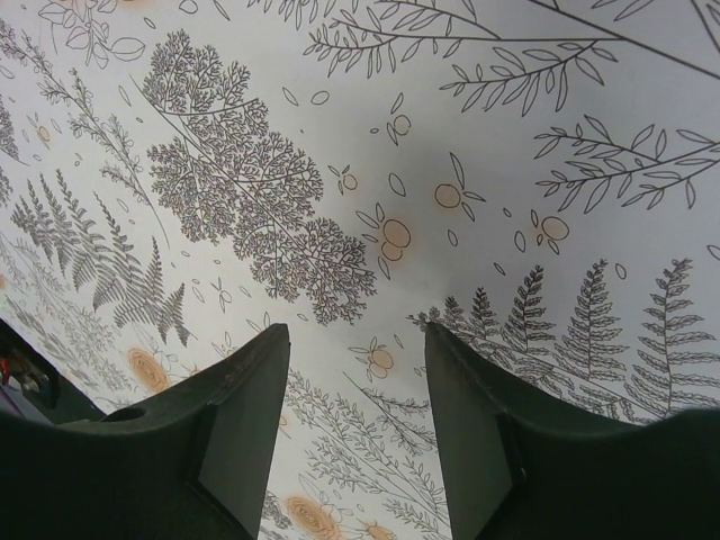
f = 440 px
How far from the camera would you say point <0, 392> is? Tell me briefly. About 46.1 cm.
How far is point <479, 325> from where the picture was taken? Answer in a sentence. I'd estimate 15.9 cm.
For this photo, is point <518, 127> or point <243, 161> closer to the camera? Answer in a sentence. The nearer one is point <518, 127>.
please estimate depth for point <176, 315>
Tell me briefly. About 25.2 cm.
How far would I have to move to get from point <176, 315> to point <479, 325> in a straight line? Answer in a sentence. That's roughly 17.5 cm.
